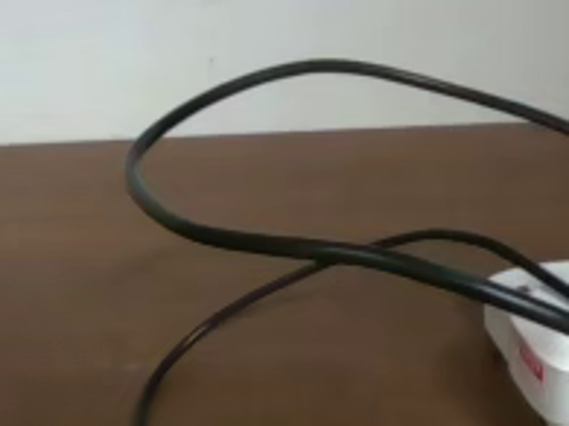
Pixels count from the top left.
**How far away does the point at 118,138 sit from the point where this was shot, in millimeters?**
Roughly 639mm.

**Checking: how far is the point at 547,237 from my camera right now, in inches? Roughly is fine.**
Roughly 19in.

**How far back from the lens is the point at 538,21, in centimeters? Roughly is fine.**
Roughly 59cm.

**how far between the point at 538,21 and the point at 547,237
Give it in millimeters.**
Roughly 168mm.

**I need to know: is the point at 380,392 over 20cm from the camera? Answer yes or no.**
Yes.

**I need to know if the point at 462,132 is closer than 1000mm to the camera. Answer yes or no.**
Yes.

